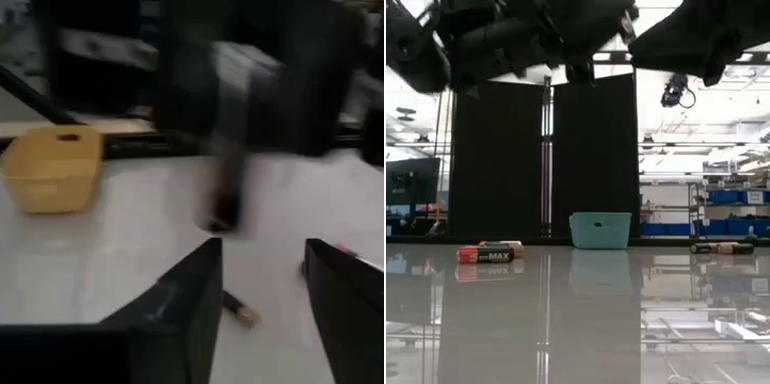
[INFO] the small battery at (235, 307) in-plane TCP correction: Left by 0.006 m, down by 0.159 m
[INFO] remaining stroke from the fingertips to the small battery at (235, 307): 0.172 m
